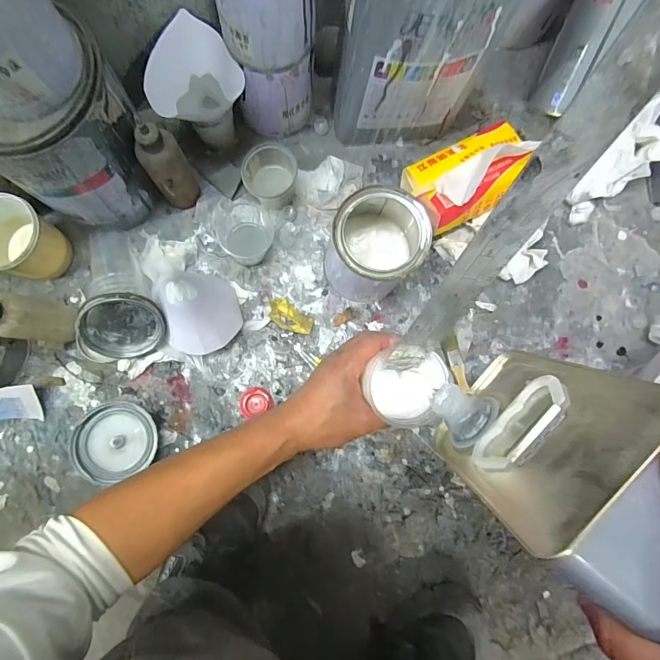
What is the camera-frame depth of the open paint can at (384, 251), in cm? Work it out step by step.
Opposite edges: (371, 185), (371, 303)
Actual size across the line of sight ≈ 14.7 cm
Size in the image = 303 - 185 = 118 px
Focal length ≈ 400 px
Distance = focal length * actual size / size in the image = 400 * 14.7 / 118 = 49.8 cm
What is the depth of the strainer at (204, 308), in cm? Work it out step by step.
Opposite edges: (156, 301), (239, 301)
Actual size across the line of sight ≈ 10.6 cm
Size in the image = 239 - 156 = 83 px
Distance = focal length * actual size / size in the image = 400 * 10.6 / 83 = 51.1 cm
